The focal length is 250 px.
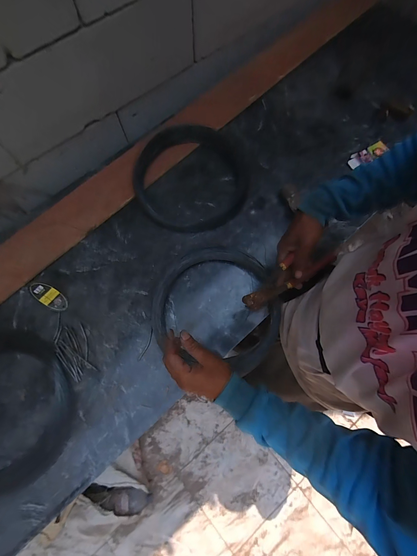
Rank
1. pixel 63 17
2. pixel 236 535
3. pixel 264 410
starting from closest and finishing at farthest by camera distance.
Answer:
pixel 264 410 → pixel 63 17 → pixel 236 535

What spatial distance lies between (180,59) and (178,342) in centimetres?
79.8

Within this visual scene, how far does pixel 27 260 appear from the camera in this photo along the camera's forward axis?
24.07 inches

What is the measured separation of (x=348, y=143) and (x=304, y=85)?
8.58 inches

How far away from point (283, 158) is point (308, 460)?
69.2 cm

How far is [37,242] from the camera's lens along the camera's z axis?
0.62 meters

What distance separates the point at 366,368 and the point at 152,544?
1383 millimetres

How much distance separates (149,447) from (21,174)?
121.9cm

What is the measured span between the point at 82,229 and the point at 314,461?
2.166ft

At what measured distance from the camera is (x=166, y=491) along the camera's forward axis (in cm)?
114.6

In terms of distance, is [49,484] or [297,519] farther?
[297,519]

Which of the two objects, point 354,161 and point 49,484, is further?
point 354,161

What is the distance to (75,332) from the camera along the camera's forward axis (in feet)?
1.89

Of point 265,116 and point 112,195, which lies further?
point 265,116

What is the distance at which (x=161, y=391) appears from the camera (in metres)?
0.55

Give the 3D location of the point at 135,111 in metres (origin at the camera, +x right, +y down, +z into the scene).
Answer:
(-0.222, -0.506, 0.755)

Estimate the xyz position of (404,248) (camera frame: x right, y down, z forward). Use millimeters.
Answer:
(204, -31, 259)

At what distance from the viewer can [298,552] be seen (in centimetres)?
107.2

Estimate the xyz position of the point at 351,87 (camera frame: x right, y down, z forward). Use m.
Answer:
(0.426, -0.569, 0.743)

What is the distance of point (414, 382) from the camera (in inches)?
9.06

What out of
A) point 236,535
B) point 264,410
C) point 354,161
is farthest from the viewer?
point 236,535

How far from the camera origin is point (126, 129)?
2.537ft

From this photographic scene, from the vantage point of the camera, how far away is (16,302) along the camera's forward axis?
0.59 metres
